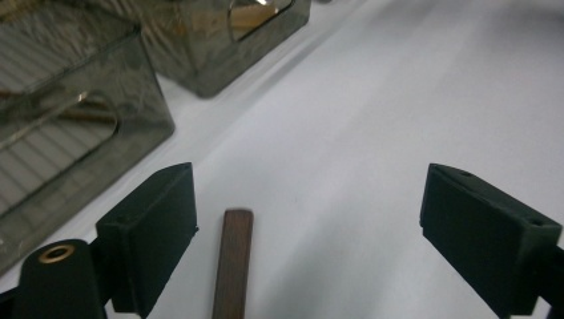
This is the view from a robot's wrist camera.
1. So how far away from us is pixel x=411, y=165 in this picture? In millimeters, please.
Pixel x=411, y=165 sits about 194 mm away.
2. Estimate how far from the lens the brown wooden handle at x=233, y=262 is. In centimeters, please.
I'd say 14.9 cm.
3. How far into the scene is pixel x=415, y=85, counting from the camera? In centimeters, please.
Estimated at 23.9 cm.
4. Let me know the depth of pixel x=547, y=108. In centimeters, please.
It's 22.7 cm away.
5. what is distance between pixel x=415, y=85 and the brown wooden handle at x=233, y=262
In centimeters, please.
Looks like 20.0 cm.
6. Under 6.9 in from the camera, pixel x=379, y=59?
no
